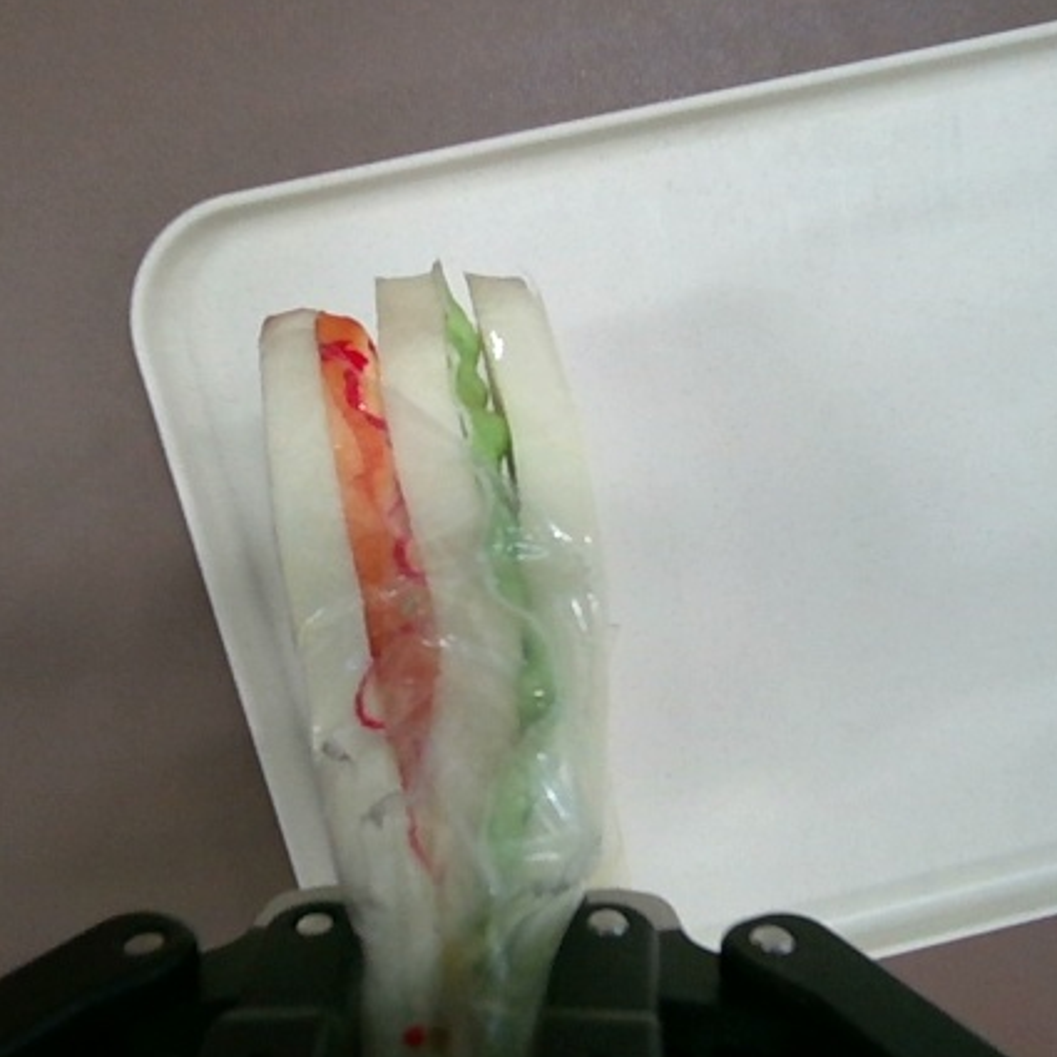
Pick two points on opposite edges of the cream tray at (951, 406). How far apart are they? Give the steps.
Physical size: about 27.3 cm
Edges: (727, 93), (907, 949)
Size in pixels = sqrt((907 - 727)^2 + (949 - 93)^2) = 875 px
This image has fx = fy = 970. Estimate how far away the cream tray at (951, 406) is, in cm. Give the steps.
Depth = focal length * physical size / size in pixels = 970 * 27.3 / 875 = 30.3 cm
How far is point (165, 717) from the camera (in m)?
0.288
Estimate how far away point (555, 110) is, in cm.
26.2
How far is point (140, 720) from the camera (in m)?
0.288
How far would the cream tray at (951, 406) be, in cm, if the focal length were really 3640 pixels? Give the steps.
Depth = focal length * physical size / size in pixels = 3640 * 27.3 / 875 = 113.6 cm
